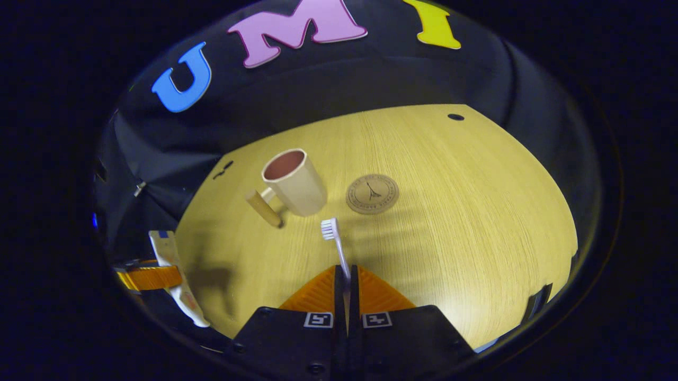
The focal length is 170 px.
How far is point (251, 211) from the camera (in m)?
0.338
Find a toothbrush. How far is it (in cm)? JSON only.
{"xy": [328, 224], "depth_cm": 17.2}
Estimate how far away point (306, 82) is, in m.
0.389
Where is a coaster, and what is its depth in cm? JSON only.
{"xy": [373, 192], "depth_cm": 28.2}
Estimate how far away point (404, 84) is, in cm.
40.7
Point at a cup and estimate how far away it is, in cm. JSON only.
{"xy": [290, 176], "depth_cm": 21.2}
